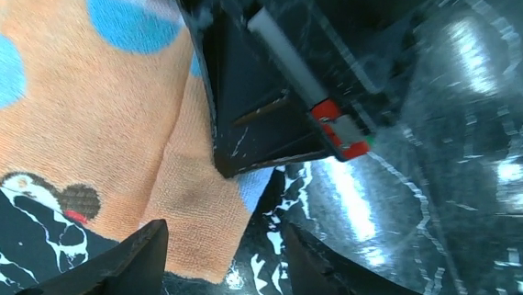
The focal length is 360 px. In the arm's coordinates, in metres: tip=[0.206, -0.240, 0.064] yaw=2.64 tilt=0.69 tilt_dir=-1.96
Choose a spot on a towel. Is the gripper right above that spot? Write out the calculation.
Towel: pixel (71, 99)
Going straight down, the gripper lands at: (232, 213)
Offset right in the picture ≈ -0.084 m
Offset up in the picture ≈ 0.056 m
Picture right, in the arm's axes = (cos(yaw), sin(yaw)) = (cos(2.64), sin(2.64)) = (-0.877, 0.481)
Picture up, in the arm's axes = (-sin(yaw), cos(yaw)) = (-0.481, -0.877)
Move = offset right × picture right + offset up × picture up = -0.084 × (-0.877, 0.481) + 0.056 × (-0.481, -0.877) = (0.047, -0.090) m
Target = tip + move = (0.206, -0.240) + (0.047, -0.090) = (0.253, -0.330) m
Length of the move = √(0.047² + (-0.090)²) = 0.102 m
Lined up (within 0.02 m)? 0.102 ≥ 0.02, so no
